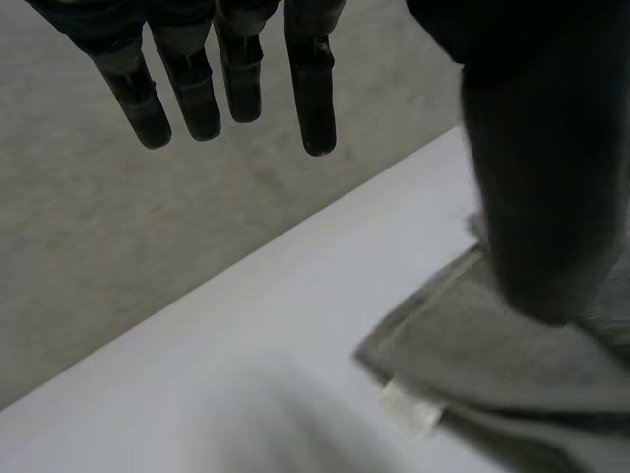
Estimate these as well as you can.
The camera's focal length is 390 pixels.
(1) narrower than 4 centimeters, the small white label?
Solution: yep
